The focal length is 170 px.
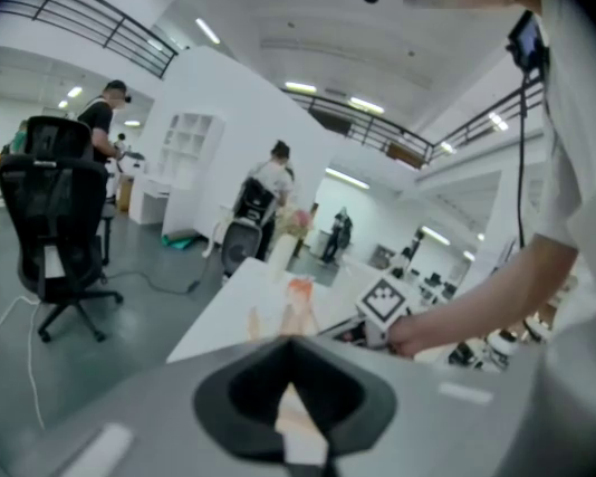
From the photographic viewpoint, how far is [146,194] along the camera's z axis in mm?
1931

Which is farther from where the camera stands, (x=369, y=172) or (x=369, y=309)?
(x=369, y=172)

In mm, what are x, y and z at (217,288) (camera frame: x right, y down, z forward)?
(-838, 514, 1578)

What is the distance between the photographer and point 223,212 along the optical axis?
1.950 meters

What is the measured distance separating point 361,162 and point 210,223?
3257 millimetres

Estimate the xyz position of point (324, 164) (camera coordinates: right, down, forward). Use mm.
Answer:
(351, -981, 2157)

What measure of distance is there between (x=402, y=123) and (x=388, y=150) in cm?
178.3

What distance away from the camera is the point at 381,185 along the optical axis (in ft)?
13.650

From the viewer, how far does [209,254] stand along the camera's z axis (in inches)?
82.48

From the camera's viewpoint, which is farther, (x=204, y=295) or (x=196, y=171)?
(x=196, y=171)

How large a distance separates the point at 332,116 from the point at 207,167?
306.1 centimetres

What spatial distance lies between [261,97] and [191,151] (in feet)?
4.331

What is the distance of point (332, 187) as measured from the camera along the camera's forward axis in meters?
4.387

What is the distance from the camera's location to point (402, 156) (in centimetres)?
333.9

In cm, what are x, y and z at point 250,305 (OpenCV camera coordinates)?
(-14.3, 20.2, 47.1)

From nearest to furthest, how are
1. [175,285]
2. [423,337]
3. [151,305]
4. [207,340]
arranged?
[423,337] < [207,340] < [151,305] < [175,285]

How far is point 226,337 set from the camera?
327 mm

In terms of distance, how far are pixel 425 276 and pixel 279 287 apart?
500.8 centimetres

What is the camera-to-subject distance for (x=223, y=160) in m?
2.295

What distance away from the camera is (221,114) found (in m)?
2.204

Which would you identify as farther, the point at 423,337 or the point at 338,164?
the point at 338,164

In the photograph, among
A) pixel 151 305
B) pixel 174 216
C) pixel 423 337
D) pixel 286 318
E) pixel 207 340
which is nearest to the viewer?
pixel 423 337

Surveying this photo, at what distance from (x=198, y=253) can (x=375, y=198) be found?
420.8cm
